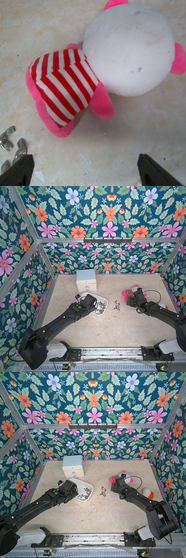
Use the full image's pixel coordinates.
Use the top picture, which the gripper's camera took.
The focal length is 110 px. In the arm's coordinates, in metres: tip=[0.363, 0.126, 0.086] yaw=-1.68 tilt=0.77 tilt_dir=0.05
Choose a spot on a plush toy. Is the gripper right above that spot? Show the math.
Plush toy: pixel (91, 69)
Going straight down, the gripper lands at: (89, 150)
Gap right in the image ~ 0.009 m
Gap up in the image ~ 0.086 m
Image right, in the arm's axes = (cos(yaw), sin(yaw)) = (cos(-1.68), sin(-1.68)) = (-0.109, -0.994)
Image up, in the arm's axes = (-sin(yaw), cos(yaw)) = (0.994, -0.109)
Move = gap right * image right + gap up * image up = 0.009 * (-0.109, -0.994) + 0.086 * (0.994, -0.109) = (0.085, -0.018) m
Target = tip + move = (0.363, 0.126) + (0.085, -0.018) = (0.448, 0.108) m
Length of the move = sqrt(0.085**2 + (-0.018)**2) = 0.087 m
Lined up (within 0.02 m)? 0.087 >= 0.02, so no
